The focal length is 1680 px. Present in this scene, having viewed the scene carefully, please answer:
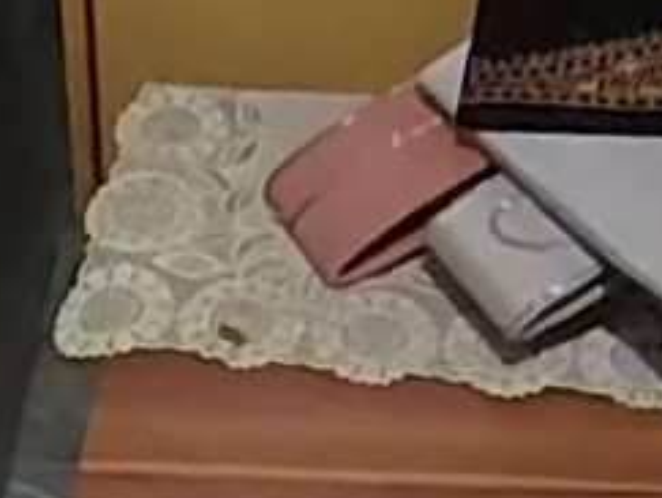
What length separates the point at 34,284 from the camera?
5.977 ft

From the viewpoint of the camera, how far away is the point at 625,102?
0.962 m

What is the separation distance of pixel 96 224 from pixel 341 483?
0.241m

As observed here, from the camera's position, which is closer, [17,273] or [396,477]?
[396,477]

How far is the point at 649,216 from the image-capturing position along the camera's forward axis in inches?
37.01

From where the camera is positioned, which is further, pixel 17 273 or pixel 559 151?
pixel 17 273

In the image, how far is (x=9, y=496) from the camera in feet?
5.812

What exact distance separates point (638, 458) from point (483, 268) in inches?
5.41

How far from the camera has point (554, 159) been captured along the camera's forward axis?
37.42 inches

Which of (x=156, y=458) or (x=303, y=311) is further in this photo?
(x=303, y=311)

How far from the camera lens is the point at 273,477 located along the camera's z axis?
0.893 meters

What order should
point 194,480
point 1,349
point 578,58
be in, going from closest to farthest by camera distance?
point 194,480 < point 578,58 < point 1,349

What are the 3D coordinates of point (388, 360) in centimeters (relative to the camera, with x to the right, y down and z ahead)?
(3.2, 6.3, 95.6)

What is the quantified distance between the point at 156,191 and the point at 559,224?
10.49 inches

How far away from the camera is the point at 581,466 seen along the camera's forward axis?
0.919 metres

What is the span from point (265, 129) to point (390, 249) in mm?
141

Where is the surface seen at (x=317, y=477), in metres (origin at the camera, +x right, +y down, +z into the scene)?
(-0.007, 0.120, 0.896)

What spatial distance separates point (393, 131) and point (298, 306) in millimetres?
134

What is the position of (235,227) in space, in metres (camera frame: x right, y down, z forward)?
(-0.059, -0.014, 1.038)

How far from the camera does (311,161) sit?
1.059m

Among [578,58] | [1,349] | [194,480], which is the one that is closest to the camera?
[194,480]

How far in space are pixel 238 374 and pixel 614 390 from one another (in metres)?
0.216

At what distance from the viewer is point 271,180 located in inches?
41.90
